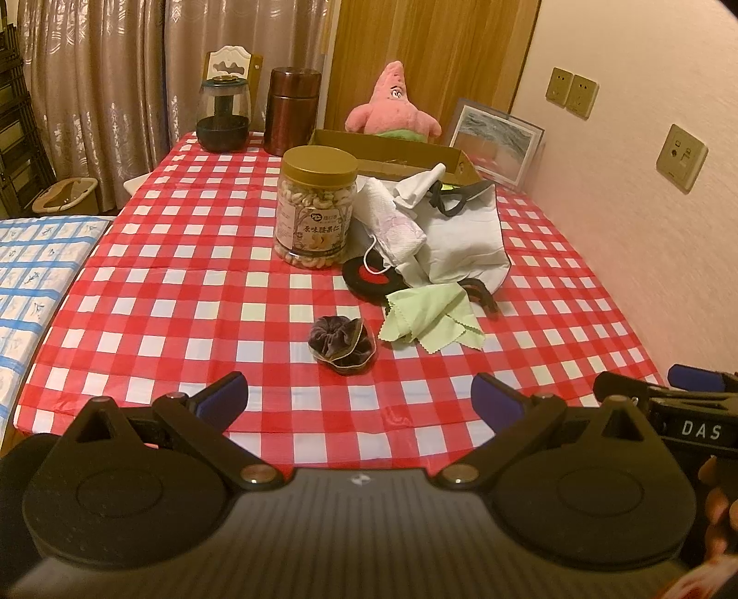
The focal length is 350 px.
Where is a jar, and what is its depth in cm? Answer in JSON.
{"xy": [316, 192], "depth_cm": 37.9}
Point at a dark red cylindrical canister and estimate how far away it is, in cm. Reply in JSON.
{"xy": [293, 88], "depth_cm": 59.7}
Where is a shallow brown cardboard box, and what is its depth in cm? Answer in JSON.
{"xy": [388, 159], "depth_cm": 72.2}
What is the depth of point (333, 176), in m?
0.364
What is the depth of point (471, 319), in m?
0.397
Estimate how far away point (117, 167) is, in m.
1.503
